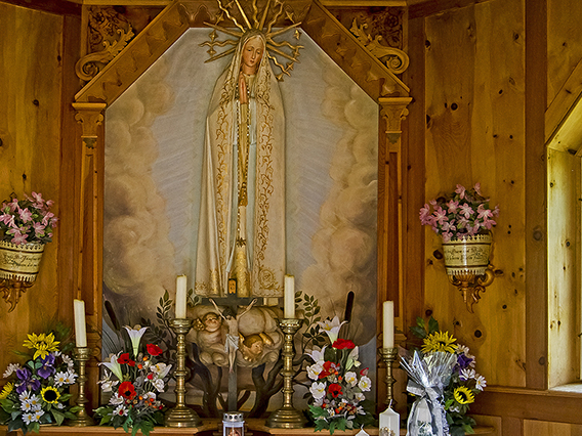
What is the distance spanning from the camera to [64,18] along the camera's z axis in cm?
478

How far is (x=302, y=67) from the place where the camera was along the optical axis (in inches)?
191

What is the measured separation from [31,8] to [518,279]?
2833mm

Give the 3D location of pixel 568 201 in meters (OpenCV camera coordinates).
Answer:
(1.36, -0.08, 4.53)

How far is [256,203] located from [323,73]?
79 cm

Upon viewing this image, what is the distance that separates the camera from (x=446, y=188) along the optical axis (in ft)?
15.4

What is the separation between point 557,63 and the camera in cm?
441

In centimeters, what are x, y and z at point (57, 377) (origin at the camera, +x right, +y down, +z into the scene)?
(-113, 77, 435)

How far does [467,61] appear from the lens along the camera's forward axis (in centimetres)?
468

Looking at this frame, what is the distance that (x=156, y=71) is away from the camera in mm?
4785

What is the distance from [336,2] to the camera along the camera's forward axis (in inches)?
191

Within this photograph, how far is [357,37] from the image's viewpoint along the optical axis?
480cm

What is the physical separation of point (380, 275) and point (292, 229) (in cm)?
51

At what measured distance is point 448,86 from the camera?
474 centimetres

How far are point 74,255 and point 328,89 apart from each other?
1.60 metres

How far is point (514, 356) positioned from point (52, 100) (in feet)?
8.77

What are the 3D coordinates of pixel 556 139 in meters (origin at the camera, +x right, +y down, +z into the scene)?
(1.28, -0.38, 4.43)

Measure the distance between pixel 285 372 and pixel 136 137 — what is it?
1447mm
